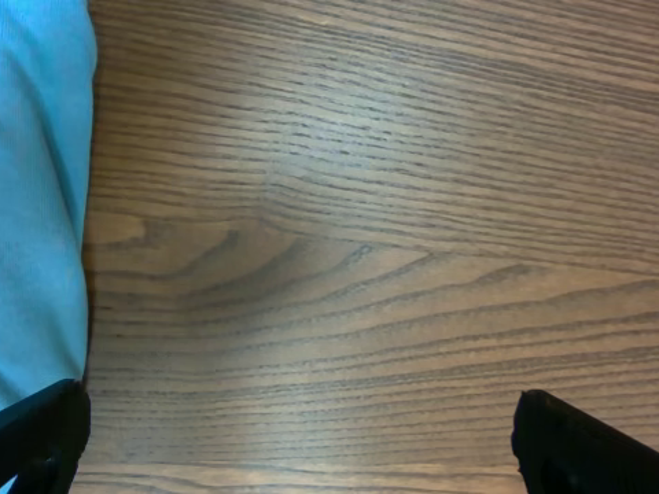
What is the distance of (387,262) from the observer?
0.702ft

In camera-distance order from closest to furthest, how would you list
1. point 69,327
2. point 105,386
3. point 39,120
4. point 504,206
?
point 39,120
point 69,327
point 105,386
point 504,206

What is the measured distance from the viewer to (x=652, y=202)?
0.780 feet

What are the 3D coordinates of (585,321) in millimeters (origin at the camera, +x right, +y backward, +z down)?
(138, -247, 40)

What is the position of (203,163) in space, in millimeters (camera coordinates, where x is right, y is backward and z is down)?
(-53, -185, -35)

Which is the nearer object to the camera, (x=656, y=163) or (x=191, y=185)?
(x=191, y=185)

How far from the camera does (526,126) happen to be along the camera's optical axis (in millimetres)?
213

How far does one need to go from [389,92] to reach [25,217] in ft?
0.511

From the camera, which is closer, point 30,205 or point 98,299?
point 30,205

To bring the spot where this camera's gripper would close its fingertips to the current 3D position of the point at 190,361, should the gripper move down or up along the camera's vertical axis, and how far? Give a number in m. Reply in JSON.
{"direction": "down", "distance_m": 0.019}

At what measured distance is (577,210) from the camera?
9.04 inches

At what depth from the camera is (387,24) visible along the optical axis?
188mm

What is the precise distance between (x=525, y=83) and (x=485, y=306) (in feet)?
0.355

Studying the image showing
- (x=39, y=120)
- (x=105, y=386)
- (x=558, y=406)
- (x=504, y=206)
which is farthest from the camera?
(x=504, y=206)

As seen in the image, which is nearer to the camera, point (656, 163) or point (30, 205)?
point (30, 205)

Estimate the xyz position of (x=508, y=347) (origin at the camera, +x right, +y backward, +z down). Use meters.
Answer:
(0.094, -0.240, 0.053)

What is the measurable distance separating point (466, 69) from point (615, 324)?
0.164m

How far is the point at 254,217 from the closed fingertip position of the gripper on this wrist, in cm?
11.4

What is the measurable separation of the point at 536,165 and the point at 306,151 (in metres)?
0.112

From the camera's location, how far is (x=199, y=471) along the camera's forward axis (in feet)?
0.718

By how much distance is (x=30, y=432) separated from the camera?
7.3 centimetres

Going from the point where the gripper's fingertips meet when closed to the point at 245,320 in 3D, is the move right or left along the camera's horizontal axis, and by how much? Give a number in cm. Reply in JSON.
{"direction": "left", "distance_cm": 3.3}

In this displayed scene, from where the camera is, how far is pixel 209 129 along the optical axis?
0.182m

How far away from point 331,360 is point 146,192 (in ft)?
0.382

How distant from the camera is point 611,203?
0.233 m

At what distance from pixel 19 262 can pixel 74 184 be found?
37 millimetres

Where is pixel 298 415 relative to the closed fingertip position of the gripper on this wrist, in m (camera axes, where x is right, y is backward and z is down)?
(-0.009, -0.128, 0.051)
